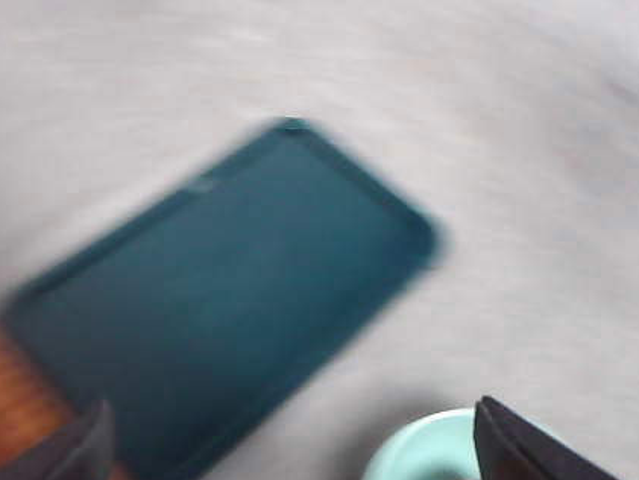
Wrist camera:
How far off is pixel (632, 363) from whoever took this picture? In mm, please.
450
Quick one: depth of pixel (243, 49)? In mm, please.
575
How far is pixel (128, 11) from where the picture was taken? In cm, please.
59
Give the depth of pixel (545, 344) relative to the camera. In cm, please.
45
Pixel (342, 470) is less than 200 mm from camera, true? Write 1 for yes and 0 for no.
0
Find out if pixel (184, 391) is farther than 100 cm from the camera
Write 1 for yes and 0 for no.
0
